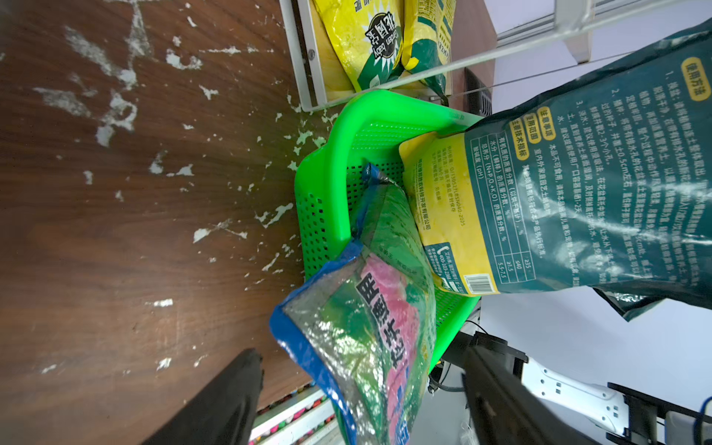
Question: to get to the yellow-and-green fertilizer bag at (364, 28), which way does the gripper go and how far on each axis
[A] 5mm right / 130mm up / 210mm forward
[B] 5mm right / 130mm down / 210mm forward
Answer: A

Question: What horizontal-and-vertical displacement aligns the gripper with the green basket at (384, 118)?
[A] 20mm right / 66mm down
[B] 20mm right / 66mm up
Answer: B

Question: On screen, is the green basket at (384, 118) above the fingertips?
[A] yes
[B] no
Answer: A

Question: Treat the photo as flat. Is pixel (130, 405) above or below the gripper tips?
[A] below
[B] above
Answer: A

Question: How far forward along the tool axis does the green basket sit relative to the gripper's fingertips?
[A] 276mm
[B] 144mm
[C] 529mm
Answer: B

